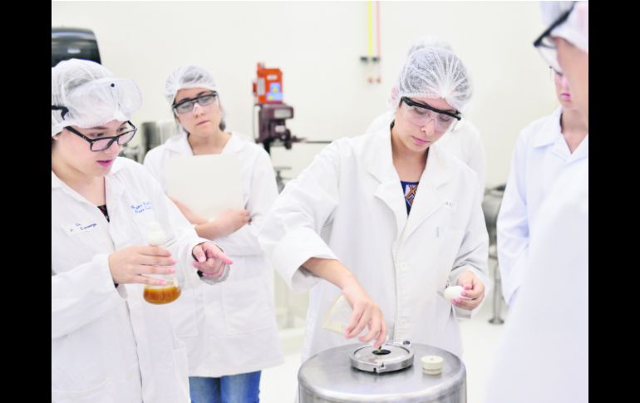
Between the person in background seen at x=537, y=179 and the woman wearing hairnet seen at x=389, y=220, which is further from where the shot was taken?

the person in background

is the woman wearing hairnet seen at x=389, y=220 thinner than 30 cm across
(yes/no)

no

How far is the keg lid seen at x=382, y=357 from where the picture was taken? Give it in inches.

79.2 in

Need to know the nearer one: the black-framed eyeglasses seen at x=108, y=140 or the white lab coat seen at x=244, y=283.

the black-framed eyeglasses

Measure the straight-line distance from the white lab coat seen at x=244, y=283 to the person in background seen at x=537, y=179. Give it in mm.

950 mm

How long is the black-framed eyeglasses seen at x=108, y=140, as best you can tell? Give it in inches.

6.3 in

